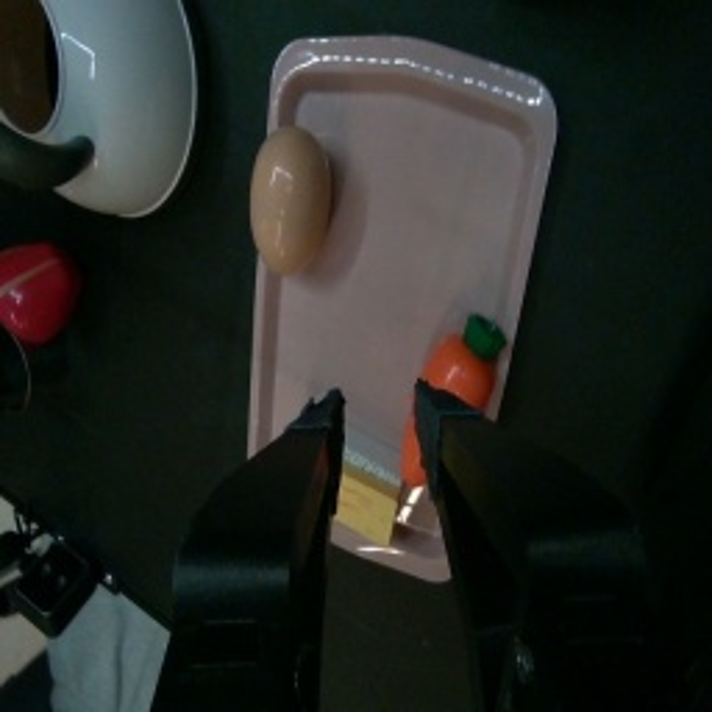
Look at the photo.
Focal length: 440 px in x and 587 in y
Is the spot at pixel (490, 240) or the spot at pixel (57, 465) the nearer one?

the spot at pixel (490, 240)

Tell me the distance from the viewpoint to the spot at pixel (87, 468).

35.5cm

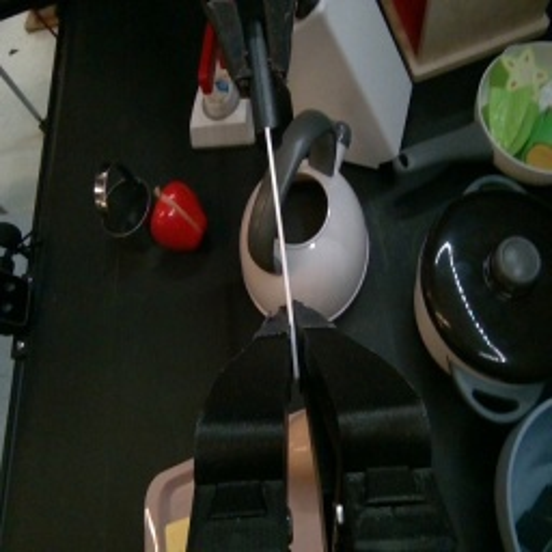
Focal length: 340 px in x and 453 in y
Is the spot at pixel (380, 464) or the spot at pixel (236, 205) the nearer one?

the spot at pixel (380, 464)

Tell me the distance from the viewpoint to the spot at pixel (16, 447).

30.9cm

